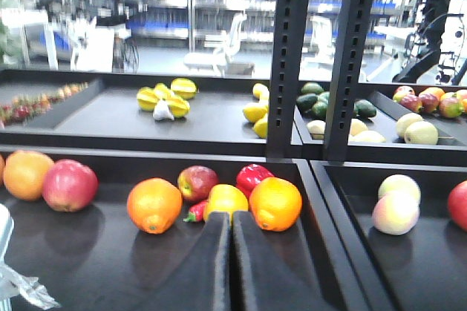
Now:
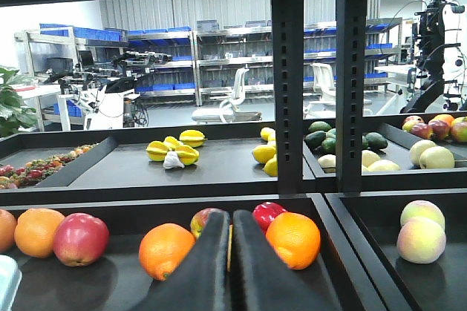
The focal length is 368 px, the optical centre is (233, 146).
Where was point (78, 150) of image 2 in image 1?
[66, 91]
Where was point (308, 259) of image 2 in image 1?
[288, 222]
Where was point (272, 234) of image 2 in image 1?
[255, 197]
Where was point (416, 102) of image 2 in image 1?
[410, 70]
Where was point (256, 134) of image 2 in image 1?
[248, 90]
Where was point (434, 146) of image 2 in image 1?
[421, 121]
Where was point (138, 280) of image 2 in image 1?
[125, 229]
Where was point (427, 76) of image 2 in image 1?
[425, 44]
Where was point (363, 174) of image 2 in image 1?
[349, 143]
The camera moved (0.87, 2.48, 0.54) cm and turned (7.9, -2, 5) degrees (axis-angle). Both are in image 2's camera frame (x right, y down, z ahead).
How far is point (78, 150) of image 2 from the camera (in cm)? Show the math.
In image 1: (66, 91)
Lens distortion: small
Without the rotation = (66, 91) rotated by (-7.9, 2, -5) degrees = (81, 156)
Parallax in y = 156 − 150 = 6 px, too small to triangulate
Estimated depth ≈ 139.5 cm
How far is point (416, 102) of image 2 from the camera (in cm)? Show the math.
In image 1: (410, 70)
Lens distortion: small
Without the rotation = (410, 70) rotated by (-7.9, 2, -5) degrees = (417, 105)
Parallax in y = 105 − 102 = 3 px, too small to triangulate
Estimated depth ≈ 230.7 cm
